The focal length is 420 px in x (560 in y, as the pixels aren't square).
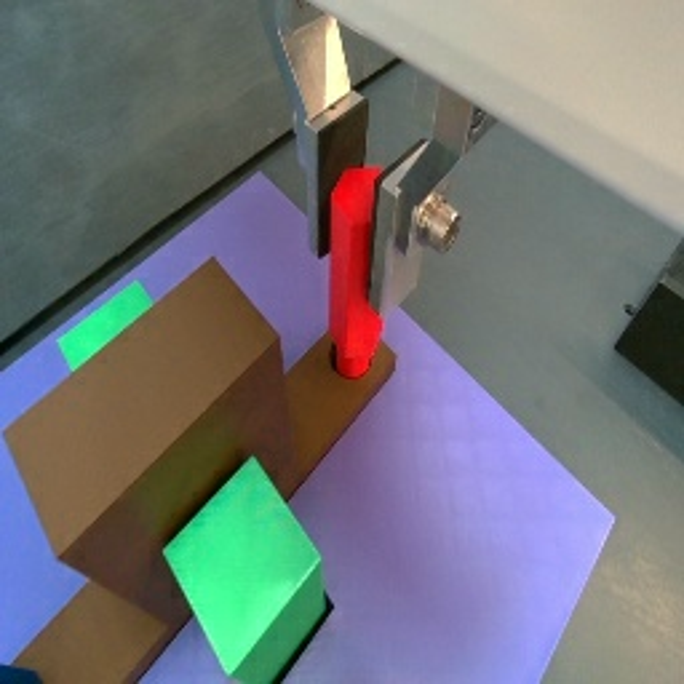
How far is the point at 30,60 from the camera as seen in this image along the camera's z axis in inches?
10.38

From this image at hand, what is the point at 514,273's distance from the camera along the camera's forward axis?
29.6cm

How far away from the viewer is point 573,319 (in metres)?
0.278

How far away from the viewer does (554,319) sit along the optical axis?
0.278 metres

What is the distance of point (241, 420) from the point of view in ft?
0.377

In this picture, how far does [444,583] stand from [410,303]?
156mm

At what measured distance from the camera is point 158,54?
0.989 feet

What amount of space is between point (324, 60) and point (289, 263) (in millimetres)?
102

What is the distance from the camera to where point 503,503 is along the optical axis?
0.557 feet

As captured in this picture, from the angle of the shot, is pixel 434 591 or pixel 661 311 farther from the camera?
pixel 661 311

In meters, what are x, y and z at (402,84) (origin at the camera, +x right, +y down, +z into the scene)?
(0.066, -0.189, 0.402)

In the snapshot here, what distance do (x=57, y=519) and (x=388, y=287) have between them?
10.2 centimetres

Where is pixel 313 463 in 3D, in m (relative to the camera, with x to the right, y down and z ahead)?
(-0.008, 0.037, 0.173)

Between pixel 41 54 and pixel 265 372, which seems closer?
pixel 265 372

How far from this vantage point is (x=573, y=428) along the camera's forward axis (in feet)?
0.798

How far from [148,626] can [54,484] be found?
70mm

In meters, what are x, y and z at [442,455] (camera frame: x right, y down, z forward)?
(0.046, 0.036, 0.179)

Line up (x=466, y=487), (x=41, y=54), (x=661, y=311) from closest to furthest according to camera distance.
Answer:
(x=466, y=487) < (x=661, y=311) < (x=41, y=54)

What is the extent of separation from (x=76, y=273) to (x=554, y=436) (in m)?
0.316

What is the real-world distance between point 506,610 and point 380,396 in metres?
0.080

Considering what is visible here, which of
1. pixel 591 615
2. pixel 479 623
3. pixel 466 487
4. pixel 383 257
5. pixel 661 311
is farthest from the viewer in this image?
pixel 661 311

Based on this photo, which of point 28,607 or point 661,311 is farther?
point 661,311

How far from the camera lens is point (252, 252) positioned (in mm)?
231
